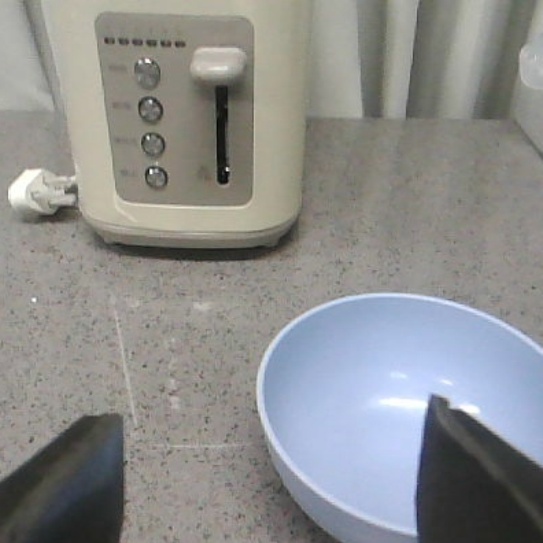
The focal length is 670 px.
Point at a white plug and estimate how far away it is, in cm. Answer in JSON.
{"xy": [39, 192], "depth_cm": 46.8}
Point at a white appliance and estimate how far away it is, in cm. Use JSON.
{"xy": [184, 96], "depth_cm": 37.3}
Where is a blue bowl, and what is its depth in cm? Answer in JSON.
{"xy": [348, 376], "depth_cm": 33.5}
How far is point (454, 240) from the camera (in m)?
0.48
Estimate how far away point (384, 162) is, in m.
0.58
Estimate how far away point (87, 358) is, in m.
0.37
